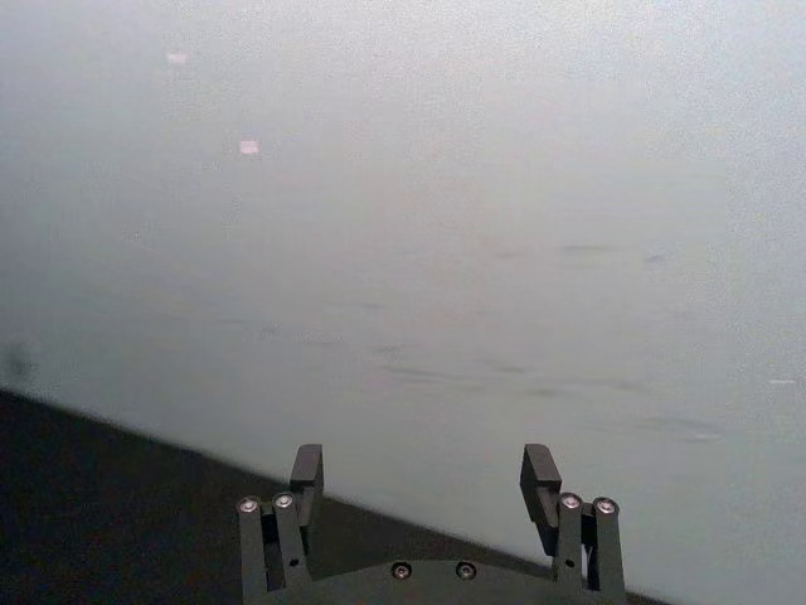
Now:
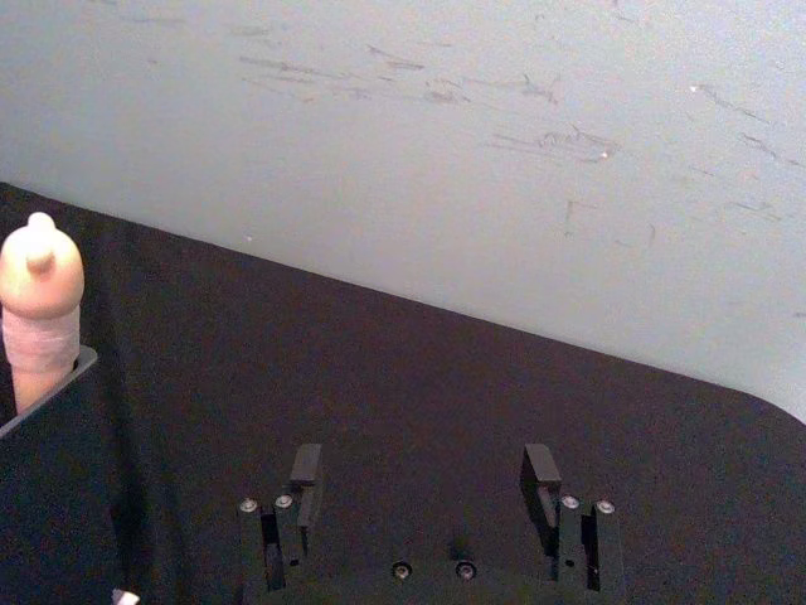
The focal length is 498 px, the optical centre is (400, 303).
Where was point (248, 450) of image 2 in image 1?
out of view
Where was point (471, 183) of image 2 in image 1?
[582, 459]
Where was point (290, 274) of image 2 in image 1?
[426, 538]
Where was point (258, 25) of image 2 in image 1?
[392, 345]
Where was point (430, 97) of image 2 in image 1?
[534, 392]
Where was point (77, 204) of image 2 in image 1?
[254, 468]
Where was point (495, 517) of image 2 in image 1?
out of view
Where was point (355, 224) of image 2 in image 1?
[481, 492]
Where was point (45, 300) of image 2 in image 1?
out of view
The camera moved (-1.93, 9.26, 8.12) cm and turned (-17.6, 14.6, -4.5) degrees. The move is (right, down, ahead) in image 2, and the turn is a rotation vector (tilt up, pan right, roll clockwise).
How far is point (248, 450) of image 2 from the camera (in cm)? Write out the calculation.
Match in image 1: out of view, so can't triangulate
Estimated depth: about 26.9 cm
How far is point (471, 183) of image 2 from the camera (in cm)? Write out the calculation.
Match in image 1: (582, 459)
Lens distortion: small
Without the rotation = (582, 459) rotated by (17.6, -14.6, 4.5) degrees = (436, 304)
Parallax in y = 304 - 183 = 121 px
Pixels from centre = 304 - 303 = 1 px
Depth = (focal length * move down - pixels from centre * move ahead) / parallax = (498 * 9.26 - 1 * 8.12) / 121 = (4611.48 - 8.12) / 121 = 4603.36 / 121 = 38.0 cm
